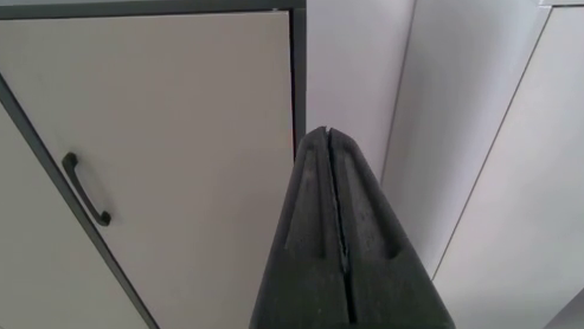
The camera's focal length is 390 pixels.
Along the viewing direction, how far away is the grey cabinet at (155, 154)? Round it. 0.41 metres or so.
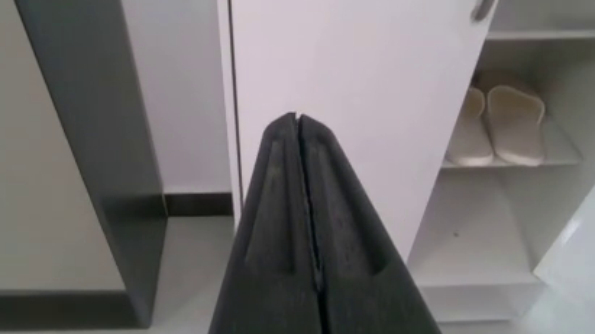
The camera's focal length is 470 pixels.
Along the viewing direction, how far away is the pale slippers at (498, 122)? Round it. 0.82 metres or so.
